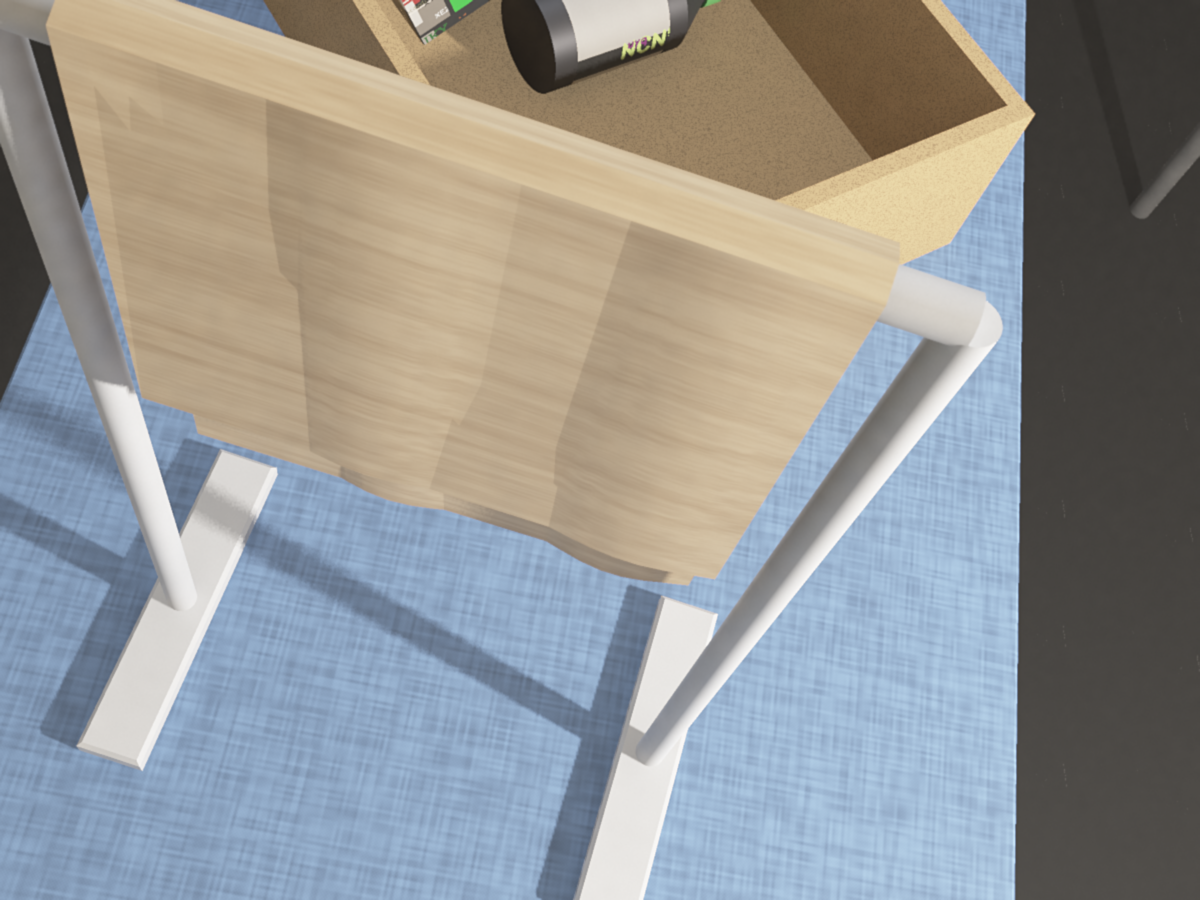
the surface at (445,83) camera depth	82.9 centimeters
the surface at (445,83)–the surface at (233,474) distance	29.0 centimeters
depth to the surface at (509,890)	62.7 centimeters
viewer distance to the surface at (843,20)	82.4 centimeters
